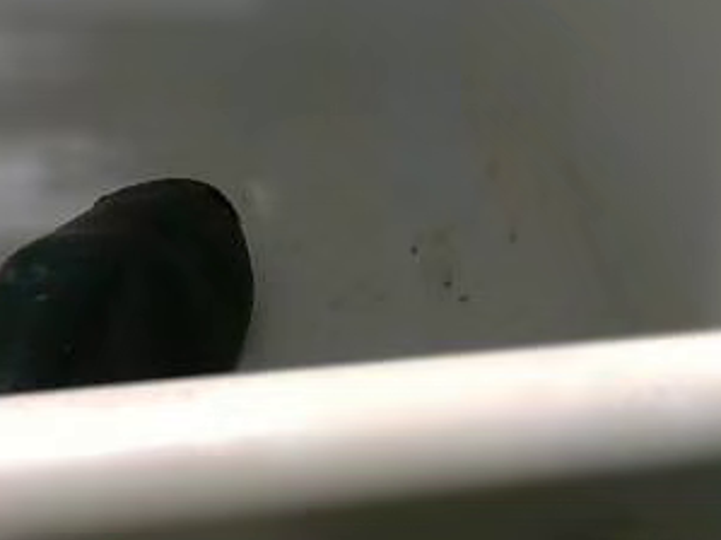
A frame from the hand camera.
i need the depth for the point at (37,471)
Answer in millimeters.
81 millimeters
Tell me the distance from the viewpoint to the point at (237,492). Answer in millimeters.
80 millimeters
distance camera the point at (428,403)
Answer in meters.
0.073 meters
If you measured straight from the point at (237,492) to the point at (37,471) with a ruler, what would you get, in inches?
0.6 inches
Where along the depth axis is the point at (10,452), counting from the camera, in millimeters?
82 millimeters
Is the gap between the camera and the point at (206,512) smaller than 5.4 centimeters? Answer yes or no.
no
